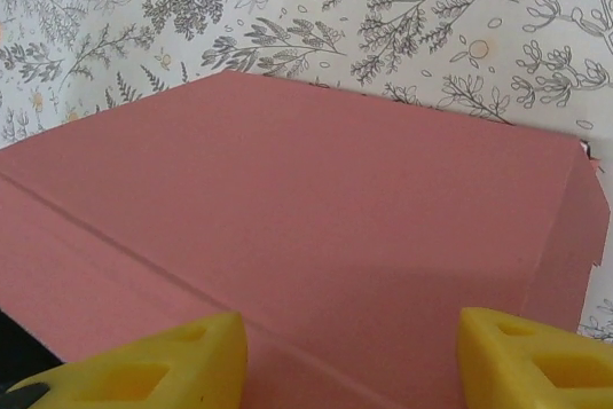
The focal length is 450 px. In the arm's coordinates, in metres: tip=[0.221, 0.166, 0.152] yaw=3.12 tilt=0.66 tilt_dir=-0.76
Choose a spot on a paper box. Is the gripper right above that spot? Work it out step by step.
Paper box: pixel (344, 218)
Where the gripper would land: (377, 311)
Offset right in the image ≈ -0.023 m
Offset up in the image ≈ 0.017 m
Image right, in the arm's axes = (cos(yaw), sin(yaw)) = (cos(3.12), sin(3.12)) = (-1.000, 0.022)
Image up, in the arm's axes = (-sin(yaw), cos(yaw)) = (-0.022, -1.000)
Move = offset right * image right + offset up * image up = -0.023 * (-1.000, 0.022) + 0.017 * (-0.022, -1.000) = (0.023, -0.018) m
New position = tip + move = (0.221, 0.166) + (0.023, -0.018) = (0.244, 0.148) m
Distance to move = sqrt(0.023^2 + (-0.018)^2) = 0.029 m
Lined up (within 0.02 m)? 0.029 >= 0.02, so no
